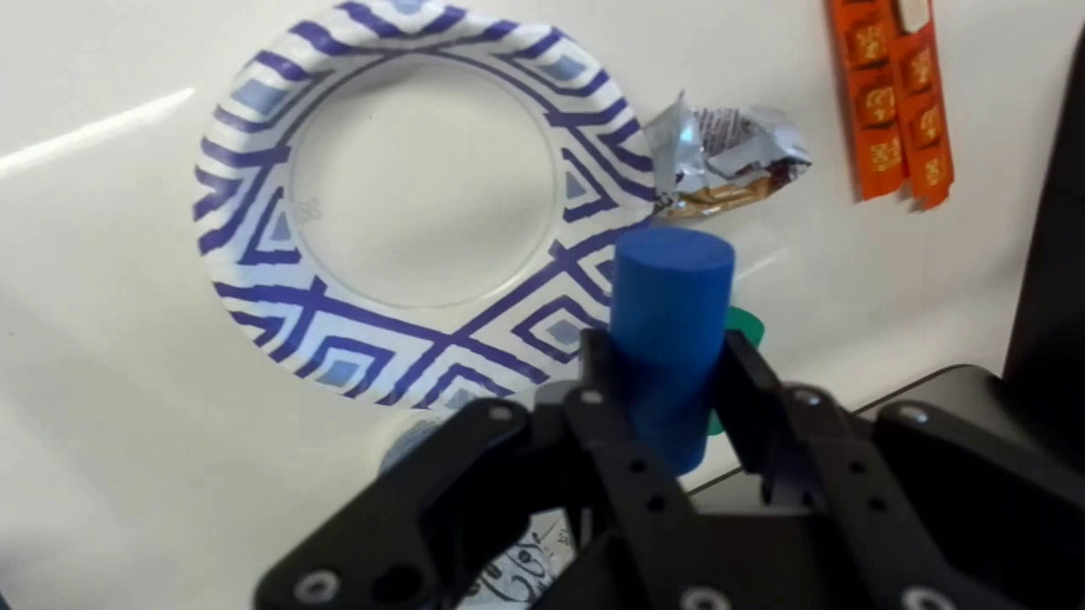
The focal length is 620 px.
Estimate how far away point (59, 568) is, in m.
0.288
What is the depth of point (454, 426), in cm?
11.4
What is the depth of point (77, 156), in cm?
20.2
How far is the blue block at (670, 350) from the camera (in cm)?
15.6
